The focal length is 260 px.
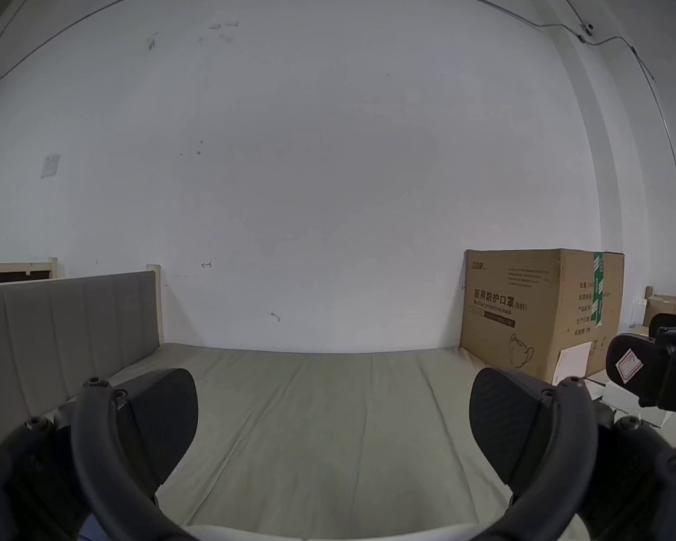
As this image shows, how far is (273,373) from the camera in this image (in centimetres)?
91.7

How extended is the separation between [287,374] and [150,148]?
1292 mm

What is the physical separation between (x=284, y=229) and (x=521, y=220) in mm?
1305

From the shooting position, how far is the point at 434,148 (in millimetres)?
1185

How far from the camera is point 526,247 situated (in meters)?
1.260

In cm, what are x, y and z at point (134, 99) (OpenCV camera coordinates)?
(-120.0, -97.7, 99.1)

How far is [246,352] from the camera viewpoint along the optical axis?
3.623 feet

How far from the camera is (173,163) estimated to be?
3.468 ft

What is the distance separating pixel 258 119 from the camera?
1.090 m

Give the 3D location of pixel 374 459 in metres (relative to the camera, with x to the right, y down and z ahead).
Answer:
(0.082, 0.418, 0.479)

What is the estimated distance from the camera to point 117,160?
3.315 feet

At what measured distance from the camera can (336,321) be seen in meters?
1.184

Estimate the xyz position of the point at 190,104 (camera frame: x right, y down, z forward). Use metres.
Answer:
(-0.781, -0.865, 1.042)

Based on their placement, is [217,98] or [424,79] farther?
[424,79]

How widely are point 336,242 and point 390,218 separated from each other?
0.898ft

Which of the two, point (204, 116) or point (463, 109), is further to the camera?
point (463, 109)

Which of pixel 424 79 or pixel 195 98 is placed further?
pixel 424 79

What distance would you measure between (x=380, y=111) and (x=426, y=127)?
255mm

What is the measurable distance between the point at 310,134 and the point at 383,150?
36.3 cm

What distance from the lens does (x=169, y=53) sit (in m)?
0.990

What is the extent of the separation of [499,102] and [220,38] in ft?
5.769
